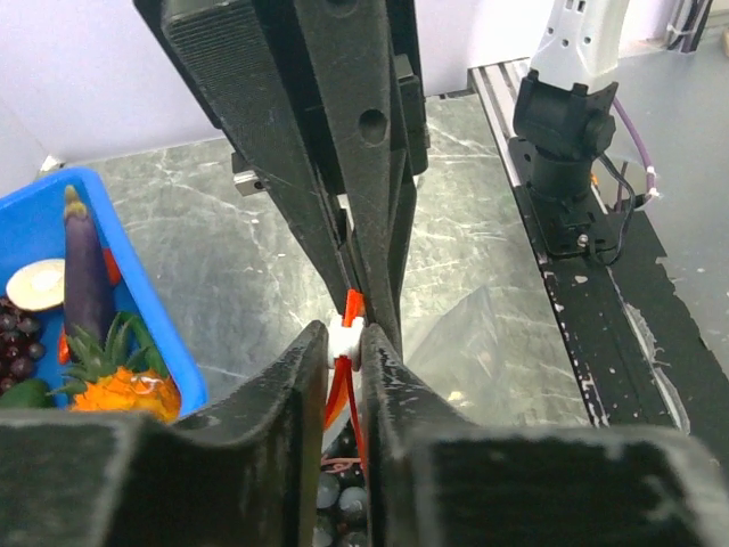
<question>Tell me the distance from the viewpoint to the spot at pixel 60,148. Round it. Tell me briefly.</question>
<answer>Estimated at 82 centimeters.</answer>
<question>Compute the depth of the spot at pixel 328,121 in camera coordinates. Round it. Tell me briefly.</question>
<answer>The depth is 14 centimeters.</answer>
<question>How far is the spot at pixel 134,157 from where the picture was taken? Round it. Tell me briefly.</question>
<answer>77 centimeters or so.</answer>
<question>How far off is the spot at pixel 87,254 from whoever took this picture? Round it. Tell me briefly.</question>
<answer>I'd estimate 52 centimeters.</answer>
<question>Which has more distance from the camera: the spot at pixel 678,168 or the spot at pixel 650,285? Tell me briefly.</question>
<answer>The spot at pixel 678,168 is the more distant one.</answer>
